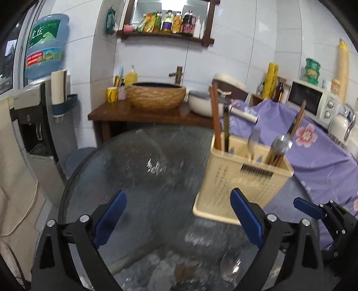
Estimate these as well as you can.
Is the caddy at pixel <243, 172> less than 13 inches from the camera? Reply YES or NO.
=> YES.
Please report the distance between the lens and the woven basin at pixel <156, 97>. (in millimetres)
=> About 700 millimetres.
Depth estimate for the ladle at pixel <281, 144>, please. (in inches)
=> About 7.8 inches.
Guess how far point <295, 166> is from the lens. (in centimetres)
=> About 53.8 centimetres.
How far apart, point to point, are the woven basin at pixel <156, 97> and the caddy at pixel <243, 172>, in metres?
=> About 0.648 metres.
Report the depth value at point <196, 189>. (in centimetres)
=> About 32.9 centimetres.
